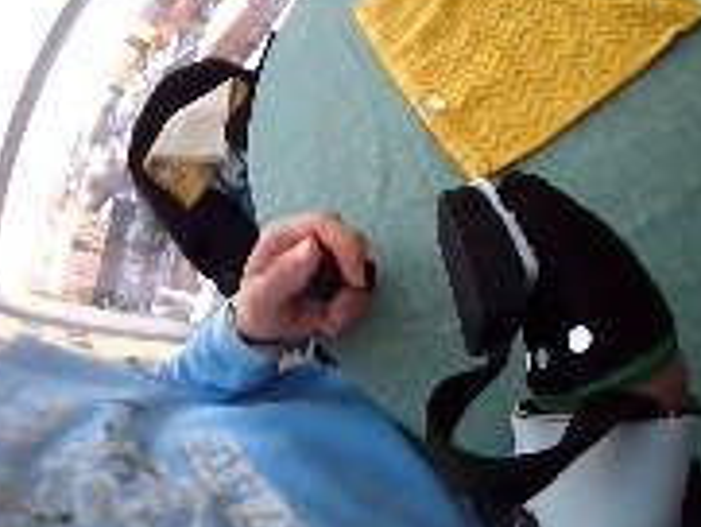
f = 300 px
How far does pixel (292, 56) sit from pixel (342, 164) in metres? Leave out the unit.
0.206

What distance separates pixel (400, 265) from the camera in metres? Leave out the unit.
0.230

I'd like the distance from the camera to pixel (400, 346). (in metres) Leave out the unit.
0.225

